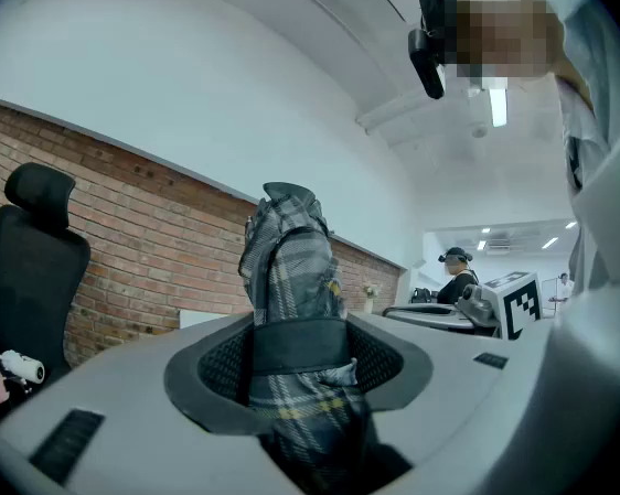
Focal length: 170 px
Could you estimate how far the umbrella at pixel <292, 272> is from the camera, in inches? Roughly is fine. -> 4 inches
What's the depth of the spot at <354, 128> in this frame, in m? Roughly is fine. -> 1.68 meters
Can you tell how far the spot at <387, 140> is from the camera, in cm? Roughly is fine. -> 232 centimeters
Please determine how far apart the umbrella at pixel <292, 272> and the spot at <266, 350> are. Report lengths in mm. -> 48 millimeters
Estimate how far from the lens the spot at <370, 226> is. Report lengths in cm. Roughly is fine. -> 183 centimeters
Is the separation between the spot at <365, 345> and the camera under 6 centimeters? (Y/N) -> N
